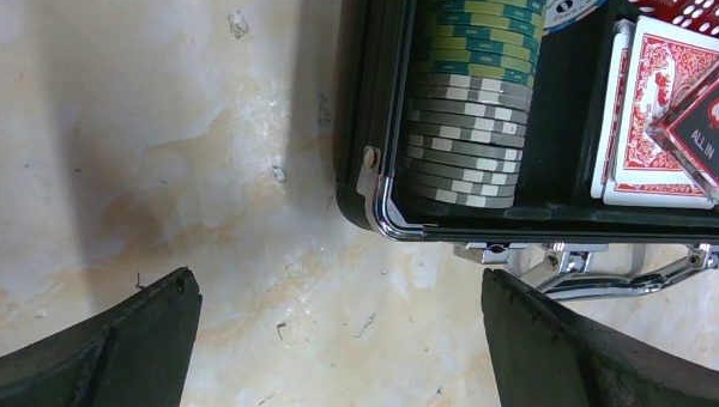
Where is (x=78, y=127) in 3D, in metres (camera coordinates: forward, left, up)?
(0.136, 0.076, 0.021)

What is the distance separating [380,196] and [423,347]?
0.302 feet

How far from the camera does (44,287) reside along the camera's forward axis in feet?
0.46

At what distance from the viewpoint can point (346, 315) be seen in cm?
19.2

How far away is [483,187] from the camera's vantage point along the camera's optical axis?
15.0cm

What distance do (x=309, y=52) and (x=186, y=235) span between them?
0.07 metres

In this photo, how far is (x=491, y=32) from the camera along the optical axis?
144 millimetres

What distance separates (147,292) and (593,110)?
171 millimetres

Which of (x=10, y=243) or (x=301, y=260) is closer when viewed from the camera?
(x=10, y=243)

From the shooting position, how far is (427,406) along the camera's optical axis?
221mm

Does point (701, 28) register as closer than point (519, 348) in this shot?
No

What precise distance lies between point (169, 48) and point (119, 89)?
0.02 metres

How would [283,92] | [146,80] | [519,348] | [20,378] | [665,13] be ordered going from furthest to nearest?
[665,13]
[283,92]
[146,80]
[519,348]
[20,378]

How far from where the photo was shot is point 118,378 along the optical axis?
3.63 inches

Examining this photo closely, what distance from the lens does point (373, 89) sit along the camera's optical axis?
0.15 meters

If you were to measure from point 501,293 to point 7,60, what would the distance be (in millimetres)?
137

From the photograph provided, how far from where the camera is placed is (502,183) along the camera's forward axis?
15.2cm

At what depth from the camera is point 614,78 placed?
0.657 ft

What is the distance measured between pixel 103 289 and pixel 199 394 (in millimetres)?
49

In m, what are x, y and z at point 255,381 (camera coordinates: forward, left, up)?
(0.177, 0.036, -0.062)

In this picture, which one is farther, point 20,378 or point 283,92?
point 283,92

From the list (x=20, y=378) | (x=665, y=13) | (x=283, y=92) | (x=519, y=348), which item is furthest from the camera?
(x=665, y=13)

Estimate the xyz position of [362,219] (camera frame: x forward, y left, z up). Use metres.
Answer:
(0.159, -0.001, -0.005)
